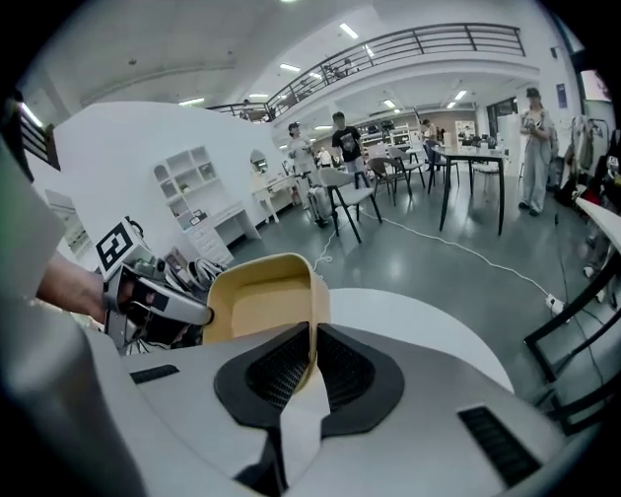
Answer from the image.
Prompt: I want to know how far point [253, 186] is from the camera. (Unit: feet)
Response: about 9.3 feet

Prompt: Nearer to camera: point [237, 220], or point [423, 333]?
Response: point [423, 333]

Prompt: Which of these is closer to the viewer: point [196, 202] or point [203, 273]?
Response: point [203, 273]

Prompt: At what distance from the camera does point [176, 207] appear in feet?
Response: about 5.9 feet

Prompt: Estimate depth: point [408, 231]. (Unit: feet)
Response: about 4.5 feet

